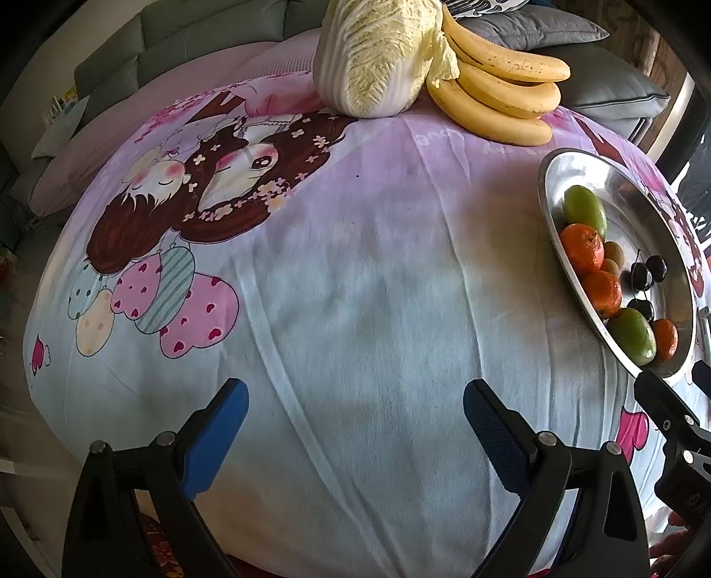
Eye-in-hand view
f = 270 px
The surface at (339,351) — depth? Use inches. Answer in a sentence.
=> Along the camera's viewing axis, the surface at (339,351) is 5.9in out.
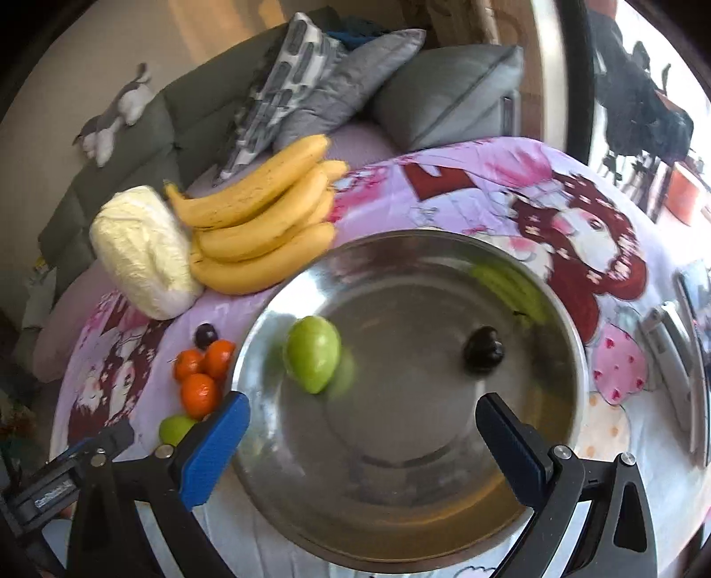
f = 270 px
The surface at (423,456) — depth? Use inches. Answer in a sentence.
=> Along the camera's viewing axis, the surface at (423,456) is 5.9in out.
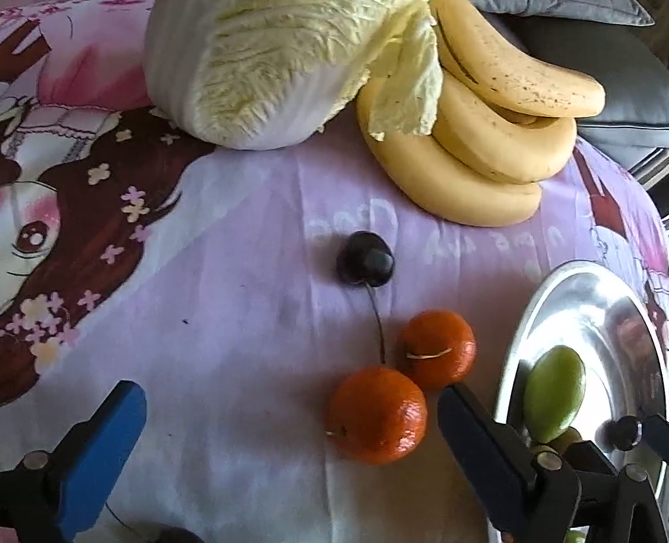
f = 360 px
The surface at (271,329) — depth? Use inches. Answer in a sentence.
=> Along the camera's viewing axis, the surface at (271,329) is 6.0in out.
